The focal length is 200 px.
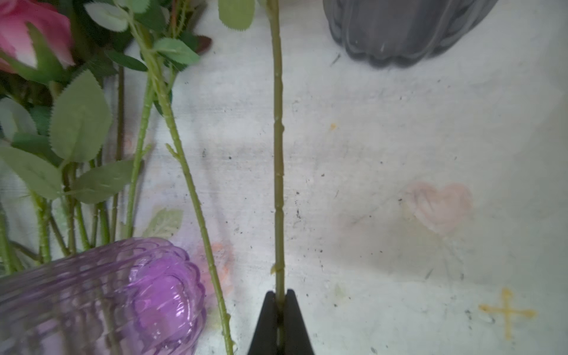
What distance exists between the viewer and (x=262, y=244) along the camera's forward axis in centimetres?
16.7

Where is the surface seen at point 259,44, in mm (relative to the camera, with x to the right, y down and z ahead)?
(-18, -122, 184)

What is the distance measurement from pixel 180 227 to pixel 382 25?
0.211m

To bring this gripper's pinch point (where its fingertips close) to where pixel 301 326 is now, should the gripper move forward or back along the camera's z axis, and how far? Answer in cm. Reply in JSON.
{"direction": "back", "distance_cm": 2.4}

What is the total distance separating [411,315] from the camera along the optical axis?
135 mm

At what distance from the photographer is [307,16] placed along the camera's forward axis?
173mm

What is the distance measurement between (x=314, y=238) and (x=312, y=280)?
0.098 ft

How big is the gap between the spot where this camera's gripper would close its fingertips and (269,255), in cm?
6.9

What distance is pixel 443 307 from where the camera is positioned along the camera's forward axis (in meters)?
0.130

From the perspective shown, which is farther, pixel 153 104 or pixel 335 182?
pixel 153 104

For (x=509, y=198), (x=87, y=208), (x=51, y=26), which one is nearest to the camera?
(x=509, y=198)

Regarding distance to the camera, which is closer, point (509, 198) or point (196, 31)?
point (509, 198)

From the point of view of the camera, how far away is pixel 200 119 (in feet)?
0.635

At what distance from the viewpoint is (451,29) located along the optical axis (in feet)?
0.399

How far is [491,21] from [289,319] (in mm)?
218

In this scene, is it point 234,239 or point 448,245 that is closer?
point 448,245

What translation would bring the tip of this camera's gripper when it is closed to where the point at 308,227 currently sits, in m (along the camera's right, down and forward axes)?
(0.023, -0.020, 0.063)

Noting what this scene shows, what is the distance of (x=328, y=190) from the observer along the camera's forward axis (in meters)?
0.157

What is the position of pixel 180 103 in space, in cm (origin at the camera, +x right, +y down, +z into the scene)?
(-10.0, -7.8, 20.2)

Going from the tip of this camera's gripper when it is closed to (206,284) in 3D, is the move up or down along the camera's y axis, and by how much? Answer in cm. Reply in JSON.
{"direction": "down", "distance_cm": 3.2}

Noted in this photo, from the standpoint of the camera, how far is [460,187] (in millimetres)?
134

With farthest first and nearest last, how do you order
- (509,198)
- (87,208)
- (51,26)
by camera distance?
(87,208) > (51,26) > (509,198)

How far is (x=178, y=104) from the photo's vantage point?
0.664ft

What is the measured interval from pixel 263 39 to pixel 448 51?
14.6 cm

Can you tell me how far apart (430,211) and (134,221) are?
26.3 cm

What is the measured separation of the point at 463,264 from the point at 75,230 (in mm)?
348

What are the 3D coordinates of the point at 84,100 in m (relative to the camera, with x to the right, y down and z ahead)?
(-0.172, -0.070, 0.175)
